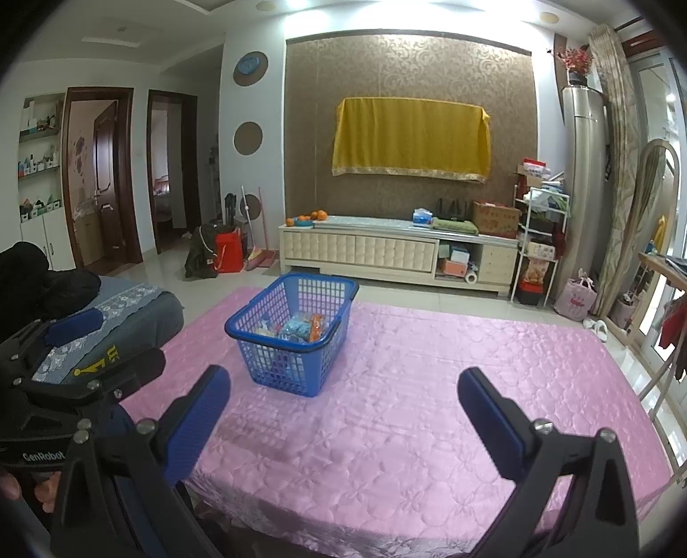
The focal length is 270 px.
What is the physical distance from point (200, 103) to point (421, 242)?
3.344 meters

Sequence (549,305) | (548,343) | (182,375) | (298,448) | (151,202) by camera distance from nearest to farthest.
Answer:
(298,448) → (182,375) → (548,343) → (549,305) → (151,202)

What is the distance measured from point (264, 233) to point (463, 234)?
1.628m

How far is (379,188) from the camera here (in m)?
2.002

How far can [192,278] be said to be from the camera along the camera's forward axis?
2.028 meters

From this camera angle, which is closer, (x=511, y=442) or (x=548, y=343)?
(x=511, y=442)

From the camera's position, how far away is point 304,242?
6.335ft

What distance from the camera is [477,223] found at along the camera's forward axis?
1685 mm

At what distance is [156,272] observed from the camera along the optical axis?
2.145m

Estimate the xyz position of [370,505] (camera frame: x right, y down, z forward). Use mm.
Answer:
(33, 276, 248)

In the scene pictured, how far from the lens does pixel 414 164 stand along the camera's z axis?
179.5 centimetres

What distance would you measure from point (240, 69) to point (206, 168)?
1638 mm

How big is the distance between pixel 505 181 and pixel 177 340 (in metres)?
2.195

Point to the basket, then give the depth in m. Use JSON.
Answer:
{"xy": [289, 365], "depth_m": 0.397}

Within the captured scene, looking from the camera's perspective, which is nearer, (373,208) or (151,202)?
(373,208)

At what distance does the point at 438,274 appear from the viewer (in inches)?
71.70

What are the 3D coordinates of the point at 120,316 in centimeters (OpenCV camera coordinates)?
(-69.5, 11.0, 63.6)

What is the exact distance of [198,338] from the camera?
0.569 metres
